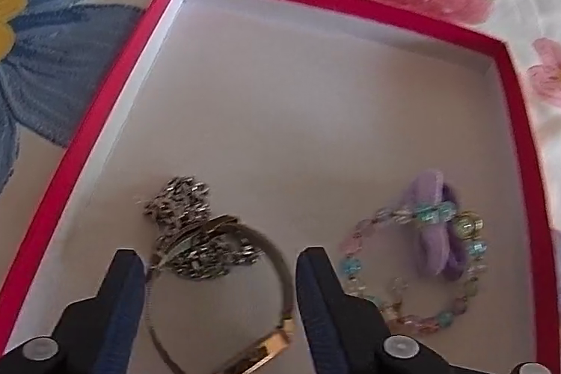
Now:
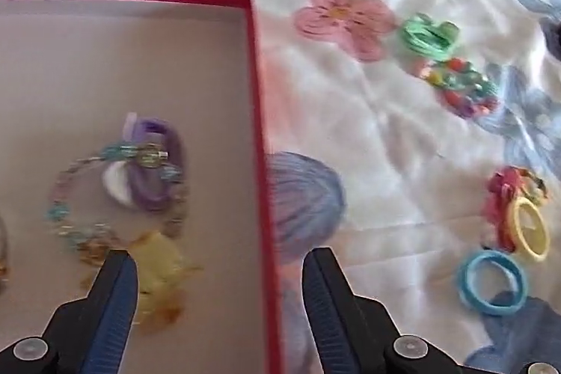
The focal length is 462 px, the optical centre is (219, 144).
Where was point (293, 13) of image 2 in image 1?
[528, 69]
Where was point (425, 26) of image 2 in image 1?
out of view
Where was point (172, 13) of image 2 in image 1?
[426, 48]
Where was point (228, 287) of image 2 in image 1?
[496, 359]
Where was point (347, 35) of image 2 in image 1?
out of view
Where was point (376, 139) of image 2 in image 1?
out of view
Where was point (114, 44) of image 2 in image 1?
[372, 72]
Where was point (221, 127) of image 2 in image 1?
[486, 187]
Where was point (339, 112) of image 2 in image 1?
out of view
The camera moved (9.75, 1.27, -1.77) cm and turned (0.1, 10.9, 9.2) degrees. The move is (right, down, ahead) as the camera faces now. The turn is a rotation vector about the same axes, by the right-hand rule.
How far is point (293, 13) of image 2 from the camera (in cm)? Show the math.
In image 1: (528, 69)
Lens distortion: too large to triangulate
Estimated depth ≈ 31.9 cm
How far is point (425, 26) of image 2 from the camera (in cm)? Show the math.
In image 1: out of view, so can't triangulate
Estimated depth ≈ 31.1 cm
